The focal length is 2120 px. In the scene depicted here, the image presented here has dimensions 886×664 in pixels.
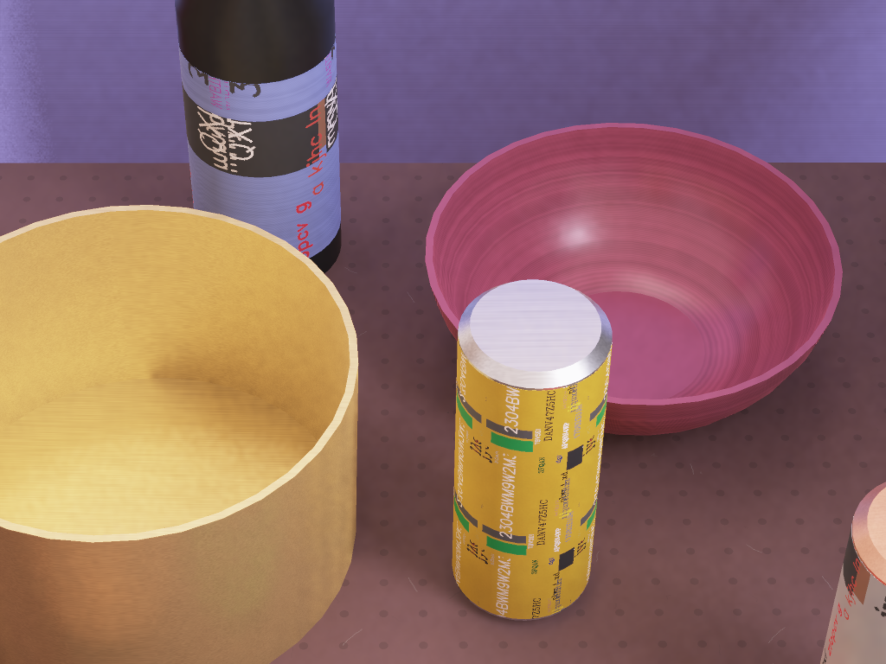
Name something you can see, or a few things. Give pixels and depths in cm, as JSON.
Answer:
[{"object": "can", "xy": [528, 446], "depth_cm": 72.8}]

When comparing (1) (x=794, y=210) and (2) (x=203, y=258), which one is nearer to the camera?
(2) (x=203, y=258)

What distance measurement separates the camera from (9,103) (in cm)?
122.9

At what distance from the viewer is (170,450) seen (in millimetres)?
855

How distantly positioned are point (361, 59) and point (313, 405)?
40.7cm

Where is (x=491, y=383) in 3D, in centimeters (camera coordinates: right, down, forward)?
(1.6, 1.7, 71.3)

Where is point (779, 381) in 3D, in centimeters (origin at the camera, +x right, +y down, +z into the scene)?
(13.1, 1.9, 82.7)

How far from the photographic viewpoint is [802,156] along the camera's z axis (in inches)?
49.87

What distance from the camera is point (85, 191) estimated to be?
3.196ft

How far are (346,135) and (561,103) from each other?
12.8 centimetres

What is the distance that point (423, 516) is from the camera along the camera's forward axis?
0.838m

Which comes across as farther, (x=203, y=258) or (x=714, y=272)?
(x=714, y=272)

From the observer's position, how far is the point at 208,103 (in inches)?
33.90

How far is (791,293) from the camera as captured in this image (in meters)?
0.889

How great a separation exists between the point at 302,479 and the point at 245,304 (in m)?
0.131

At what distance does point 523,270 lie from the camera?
0.920 meters

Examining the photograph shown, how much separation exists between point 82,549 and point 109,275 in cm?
16.6

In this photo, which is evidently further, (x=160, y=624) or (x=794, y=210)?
(x=794, y=210)
